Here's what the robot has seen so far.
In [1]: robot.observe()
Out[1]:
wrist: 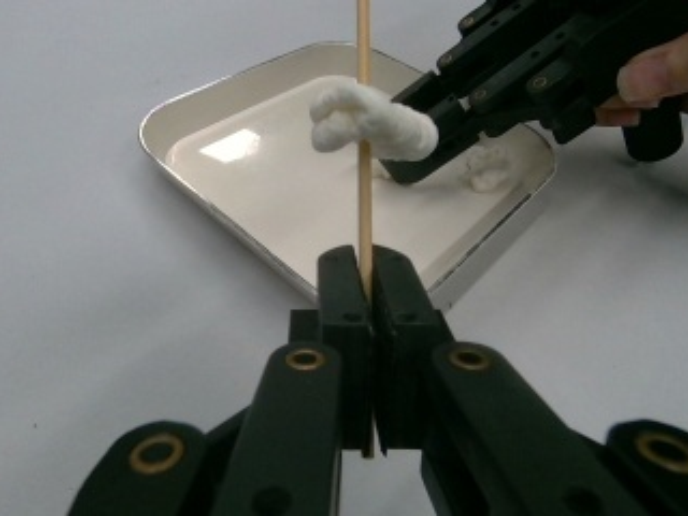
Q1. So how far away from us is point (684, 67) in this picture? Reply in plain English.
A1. Maybe 16.3cm.

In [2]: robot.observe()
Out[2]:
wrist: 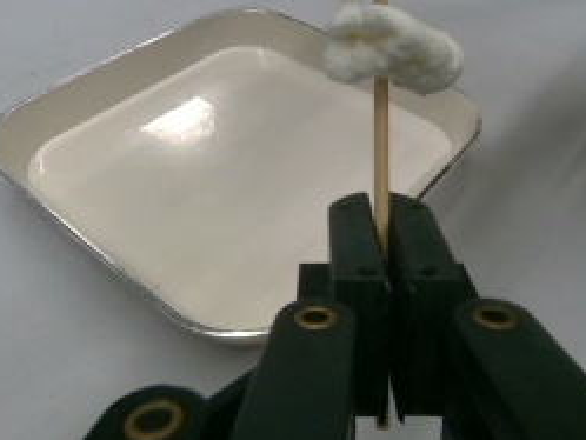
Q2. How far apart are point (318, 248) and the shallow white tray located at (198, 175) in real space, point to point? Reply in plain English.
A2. Somewhere around 5.9cm.

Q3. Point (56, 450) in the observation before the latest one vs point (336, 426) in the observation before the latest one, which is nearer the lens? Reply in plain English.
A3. Point (336, 426) in the observation before the latest one, it seems.

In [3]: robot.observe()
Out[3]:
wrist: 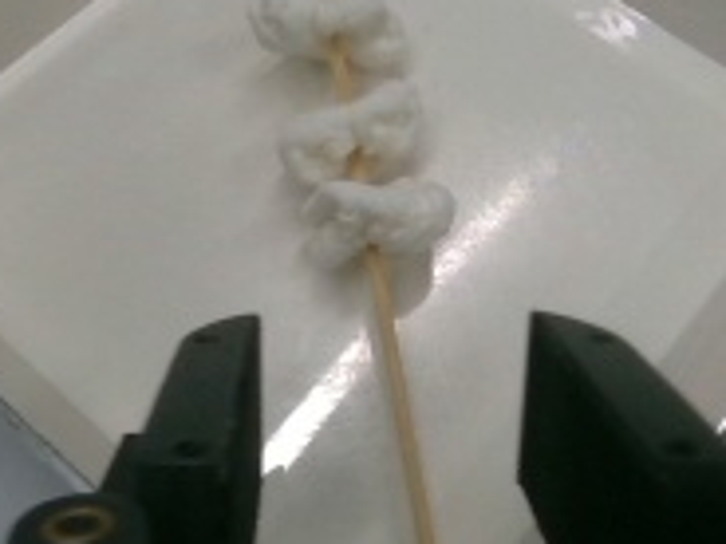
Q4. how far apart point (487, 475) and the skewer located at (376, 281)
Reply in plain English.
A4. ~3.8cm

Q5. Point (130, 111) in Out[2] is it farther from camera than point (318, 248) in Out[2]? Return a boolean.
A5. true

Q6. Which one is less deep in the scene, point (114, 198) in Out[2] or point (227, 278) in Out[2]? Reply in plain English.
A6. Point (227, 278) in Out[2] is nearer.

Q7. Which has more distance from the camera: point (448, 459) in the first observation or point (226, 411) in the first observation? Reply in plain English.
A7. It would be point (226, 411) in the first observation.

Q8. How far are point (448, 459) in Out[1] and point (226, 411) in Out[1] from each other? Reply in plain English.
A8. Around 8.8cm.

